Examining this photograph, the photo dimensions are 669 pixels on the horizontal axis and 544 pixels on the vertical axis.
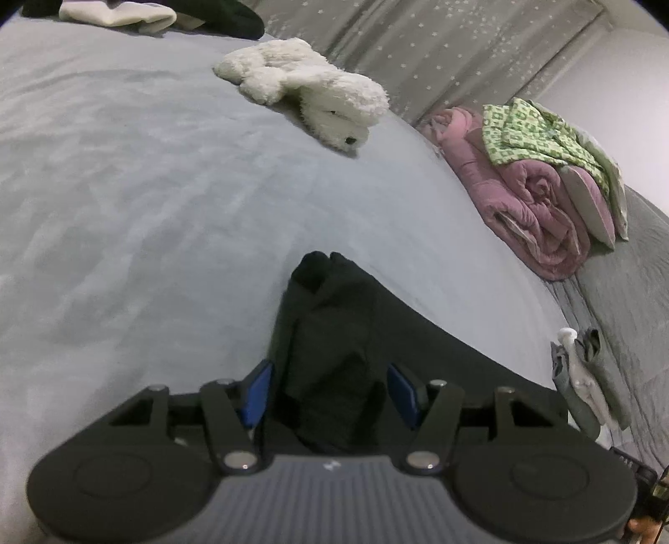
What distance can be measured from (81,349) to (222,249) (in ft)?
0.339

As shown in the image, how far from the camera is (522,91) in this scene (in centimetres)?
167.8

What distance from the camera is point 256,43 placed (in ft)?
2.263

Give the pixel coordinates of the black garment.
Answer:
(335,335)

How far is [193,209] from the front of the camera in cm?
18.3

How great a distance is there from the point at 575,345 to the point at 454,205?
1.385 ft

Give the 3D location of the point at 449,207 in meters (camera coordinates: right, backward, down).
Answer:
(0.256, -0.635, -0.191)

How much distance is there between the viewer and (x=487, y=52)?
154.0 centimetres

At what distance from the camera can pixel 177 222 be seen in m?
0.169

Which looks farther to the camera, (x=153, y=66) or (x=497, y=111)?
(x=497, y=111)

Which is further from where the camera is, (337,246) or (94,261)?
(337,246)

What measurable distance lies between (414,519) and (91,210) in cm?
19.4

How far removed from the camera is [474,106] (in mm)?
1859

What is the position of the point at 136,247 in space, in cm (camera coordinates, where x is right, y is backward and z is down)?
(-10.3, -14.2, -2.5)

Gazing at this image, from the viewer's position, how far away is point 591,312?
2.655ft

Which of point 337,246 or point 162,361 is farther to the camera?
point 337,246

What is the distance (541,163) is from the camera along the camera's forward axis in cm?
75.4

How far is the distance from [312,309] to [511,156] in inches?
37.67

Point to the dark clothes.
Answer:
(234, 17)
